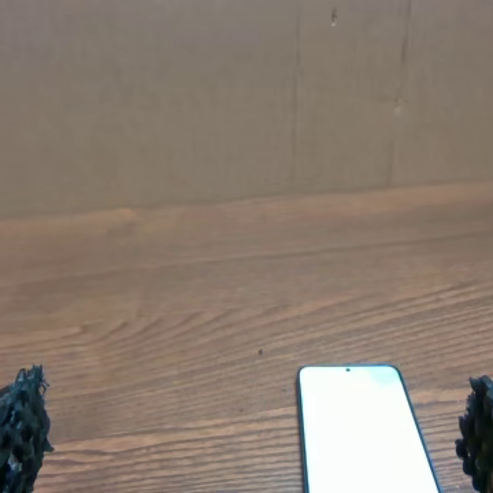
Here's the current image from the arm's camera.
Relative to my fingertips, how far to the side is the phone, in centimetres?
6.4 to the right
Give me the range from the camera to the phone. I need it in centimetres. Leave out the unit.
27.2
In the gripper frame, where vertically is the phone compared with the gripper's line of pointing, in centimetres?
16.0 down
